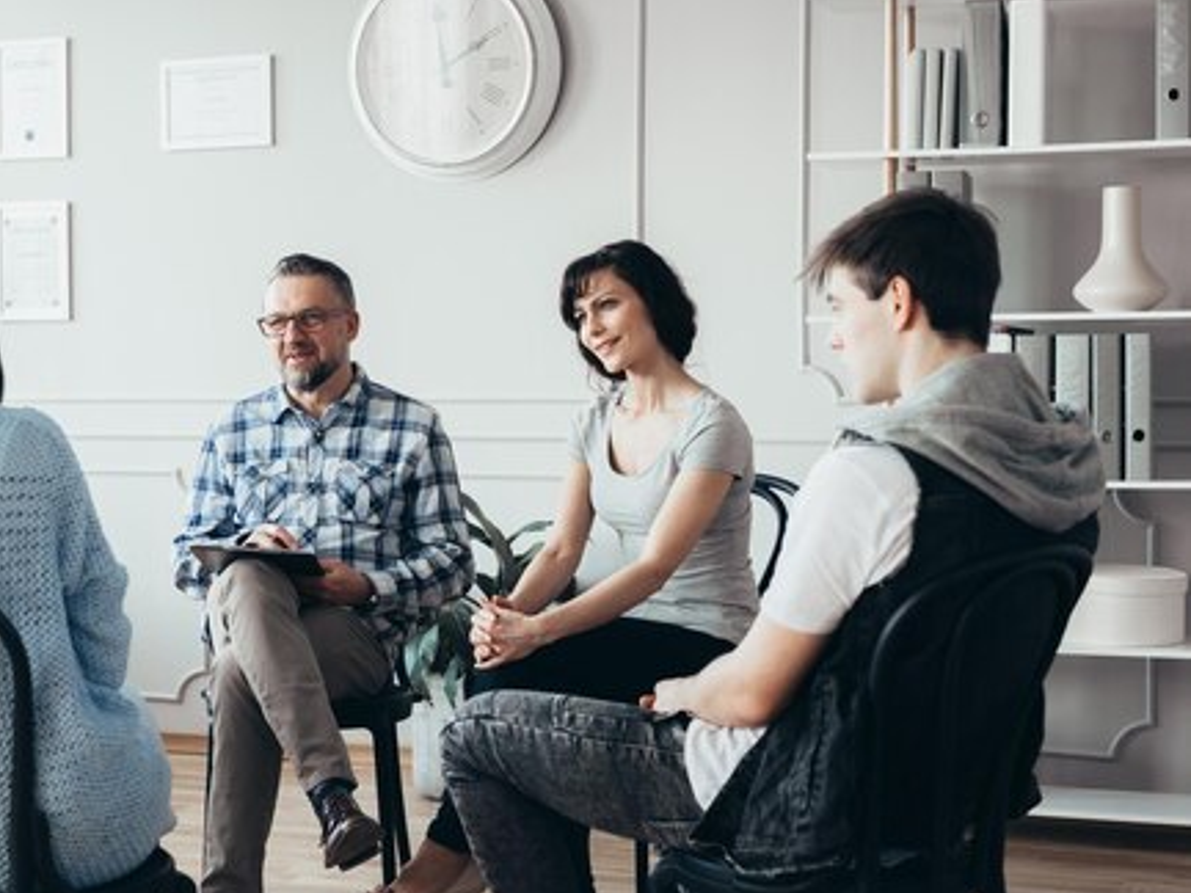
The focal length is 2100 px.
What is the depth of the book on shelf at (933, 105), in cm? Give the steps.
Edge pixels: (933, 47), (929, 149)
Actual size: about 21.9 cm
Apparent size = sqrt((933 - 929)^2 + (149 - 47)^2) = 102 px
Depth = focal length * actual size / apparent size = 2100 * 21.9 / 102 = 450.9 cm
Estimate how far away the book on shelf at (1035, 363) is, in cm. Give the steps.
Edge pixels: (1044, 334), (1045, 397)
Actual size: about 13.3 cm
Apparent size = sqrt((1045 - 1044)^2 + (397 - 334)^2) = 63 px
Depth = focal length * actual size / apparent size = 2100 * 13.3 / 63 = 443.3 cm
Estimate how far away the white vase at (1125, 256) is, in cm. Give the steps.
Edge pixels: (1120, 184), (1119, 314)
Actual size: about 27.5 cm
Apparent size = sqrt((1120 - 1119)^2 + (314 - 184)^2) = 130 px
Depth = focal length * actual size / apparent size = 2100 * 27.5 / 130 = 444.2 cm
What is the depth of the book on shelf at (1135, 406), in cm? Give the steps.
Edge pixels: (1136, 333), (1137, 481)
Actual size: about 31.0 cm
Apparent size = sqrt((1137 - 1136)^2 + (481 - 333)^2) = 148 px
Depth = focal length * actual size / apparent size = 2100 * 31.0 / 148 = 439.9 cm
